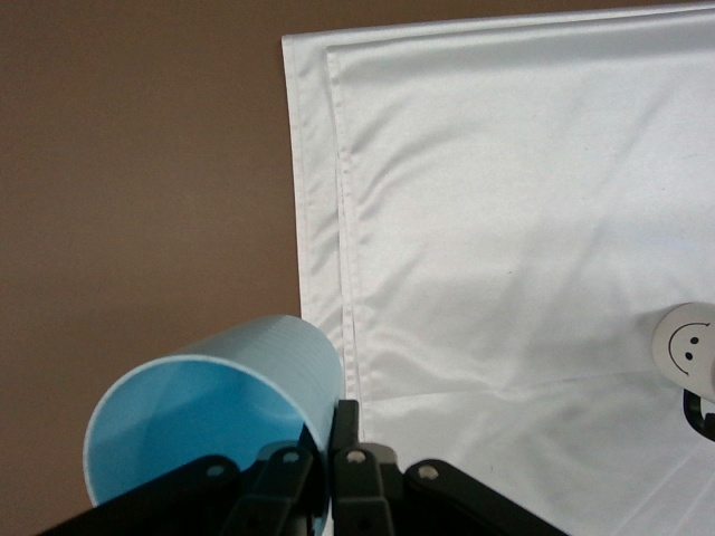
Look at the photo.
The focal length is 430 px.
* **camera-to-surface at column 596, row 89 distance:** 41.5 centimetres
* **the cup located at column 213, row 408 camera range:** 19.4 centimetres
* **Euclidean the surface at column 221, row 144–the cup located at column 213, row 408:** 31.3 centimetres
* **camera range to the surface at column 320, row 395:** 14.4 centimetres
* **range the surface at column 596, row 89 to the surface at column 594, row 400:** 31.4 centimetres
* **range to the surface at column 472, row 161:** 42.6 centimetres
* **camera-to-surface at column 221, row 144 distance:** 43.3 centimetres
